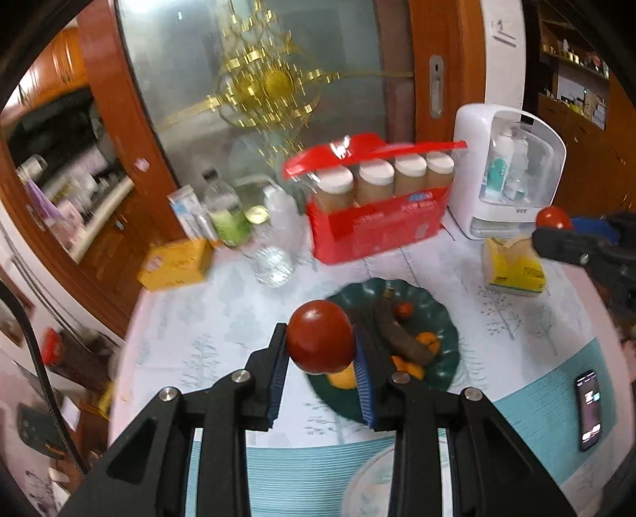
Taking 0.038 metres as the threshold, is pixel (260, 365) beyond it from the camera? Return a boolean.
True

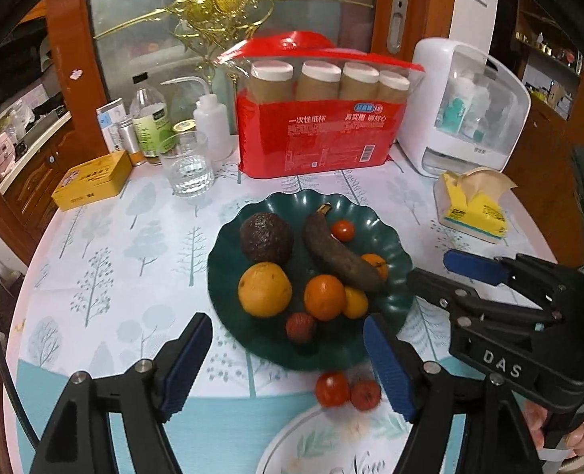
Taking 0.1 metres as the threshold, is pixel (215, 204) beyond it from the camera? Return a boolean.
True

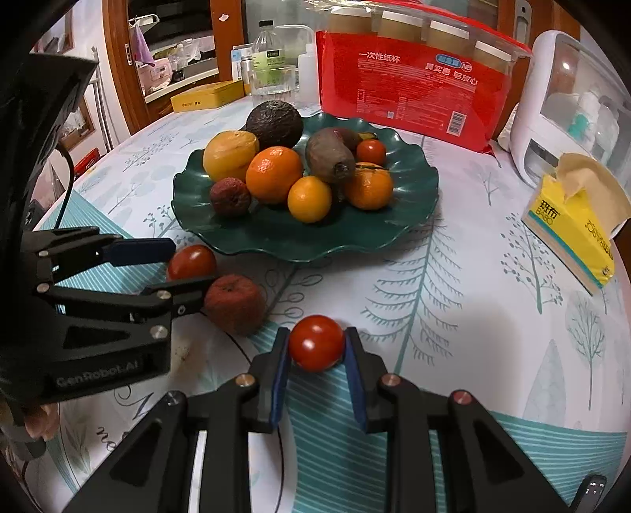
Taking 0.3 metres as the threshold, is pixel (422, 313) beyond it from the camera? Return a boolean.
False

